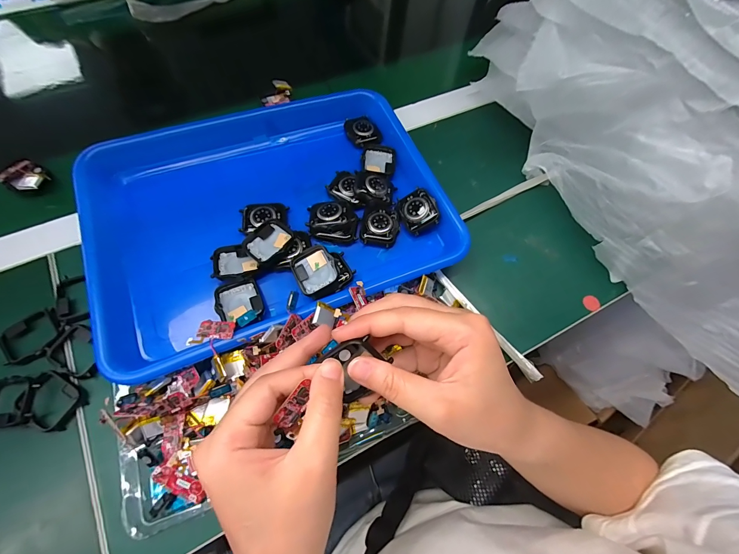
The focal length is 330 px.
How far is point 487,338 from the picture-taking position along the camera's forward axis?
186 millimetres

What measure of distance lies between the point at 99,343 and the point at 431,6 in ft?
6.575

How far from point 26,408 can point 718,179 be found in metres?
0.579

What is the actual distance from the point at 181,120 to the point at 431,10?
138.6cm

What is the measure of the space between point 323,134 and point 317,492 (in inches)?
14.37

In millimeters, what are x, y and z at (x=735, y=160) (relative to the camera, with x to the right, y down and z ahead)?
(300, -96, 272)

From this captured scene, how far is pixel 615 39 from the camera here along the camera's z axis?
0.957 feet

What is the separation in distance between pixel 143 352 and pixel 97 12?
583 mm

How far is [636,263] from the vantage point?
0.328m

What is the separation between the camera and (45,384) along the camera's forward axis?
266 mm

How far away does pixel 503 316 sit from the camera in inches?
13.37

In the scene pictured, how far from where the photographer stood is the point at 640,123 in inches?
11.97

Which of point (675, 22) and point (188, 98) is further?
point (188, 98)

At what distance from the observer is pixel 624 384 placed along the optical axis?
0.681 metres

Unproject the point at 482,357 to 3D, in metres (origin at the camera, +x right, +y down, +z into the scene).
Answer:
(0.063, 0.045, 0.185)

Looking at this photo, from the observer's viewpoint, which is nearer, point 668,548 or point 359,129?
point 668,548

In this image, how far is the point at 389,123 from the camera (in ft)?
1.257

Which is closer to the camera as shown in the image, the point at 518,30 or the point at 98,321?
the point at 98,321

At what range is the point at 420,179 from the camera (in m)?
0.352

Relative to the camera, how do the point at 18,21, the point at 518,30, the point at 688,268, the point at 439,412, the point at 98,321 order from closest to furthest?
the point at 439,412 → the point at 98,321 → the point at 688,268 → the point at 518,30 → the point at 18,21

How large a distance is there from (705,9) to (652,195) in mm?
135

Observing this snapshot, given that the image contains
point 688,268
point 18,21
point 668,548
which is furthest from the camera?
point 18,21

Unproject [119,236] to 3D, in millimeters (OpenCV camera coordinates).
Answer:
(-225, -37, 299)
